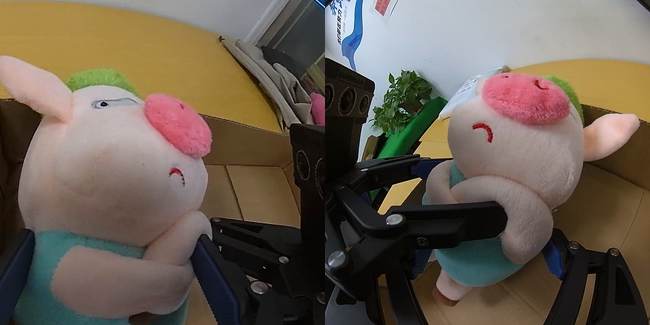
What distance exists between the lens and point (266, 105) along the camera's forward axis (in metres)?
0.59

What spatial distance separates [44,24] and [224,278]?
0.46 metres

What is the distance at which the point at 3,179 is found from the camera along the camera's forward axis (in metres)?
0.17

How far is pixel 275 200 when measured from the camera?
35.5cm

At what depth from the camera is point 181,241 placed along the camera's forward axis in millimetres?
109

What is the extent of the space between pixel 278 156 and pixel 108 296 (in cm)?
35.3

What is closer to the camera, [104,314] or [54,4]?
[104,314]

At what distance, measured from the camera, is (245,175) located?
1.139 feet

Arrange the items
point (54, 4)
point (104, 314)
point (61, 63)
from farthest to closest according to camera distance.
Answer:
point (54, 4) > point (61, 63) > point (104, 314)

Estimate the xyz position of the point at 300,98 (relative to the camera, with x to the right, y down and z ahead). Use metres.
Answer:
(0.371, -0.164, 0.567)

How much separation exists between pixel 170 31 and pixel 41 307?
0.62 metres

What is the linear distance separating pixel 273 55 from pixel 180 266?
833 mm

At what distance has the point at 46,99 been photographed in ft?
0.35

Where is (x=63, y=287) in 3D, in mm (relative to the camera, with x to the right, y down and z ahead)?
(-40, 53, 89)

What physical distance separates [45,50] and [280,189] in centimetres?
42.9

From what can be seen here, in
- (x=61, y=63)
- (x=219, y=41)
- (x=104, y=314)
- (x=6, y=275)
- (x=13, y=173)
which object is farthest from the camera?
(x=219, y=41)

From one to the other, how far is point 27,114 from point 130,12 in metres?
0.50

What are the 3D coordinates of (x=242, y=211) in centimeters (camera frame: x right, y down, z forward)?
(10.5, 6.2, 30.6)

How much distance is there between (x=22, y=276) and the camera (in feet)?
0.28

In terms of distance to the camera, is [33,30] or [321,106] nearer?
[33,30]

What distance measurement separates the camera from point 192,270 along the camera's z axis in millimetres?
110

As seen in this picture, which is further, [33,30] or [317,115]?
[317,115]

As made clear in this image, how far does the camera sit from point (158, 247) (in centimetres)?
10.8
